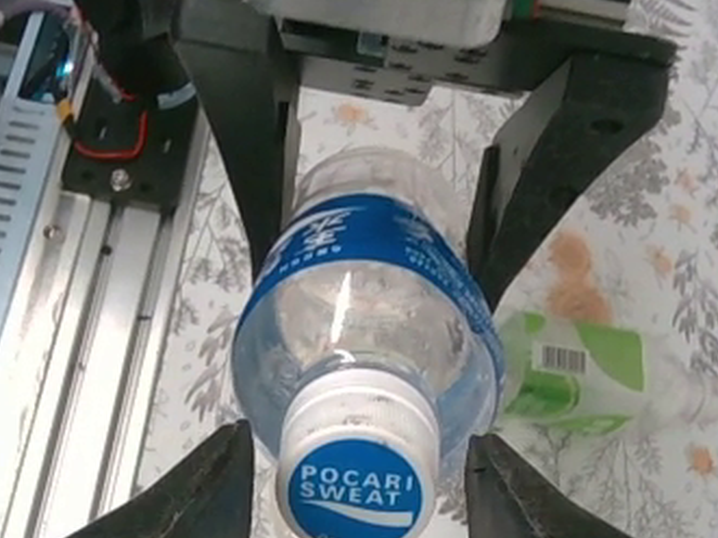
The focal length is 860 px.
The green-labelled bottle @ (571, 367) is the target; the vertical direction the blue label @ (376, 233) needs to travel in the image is down.
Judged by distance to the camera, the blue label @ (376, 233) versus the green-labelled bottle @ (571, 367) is closer.
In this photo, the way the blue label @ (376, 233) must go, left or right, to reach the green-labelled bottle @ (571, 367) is right.
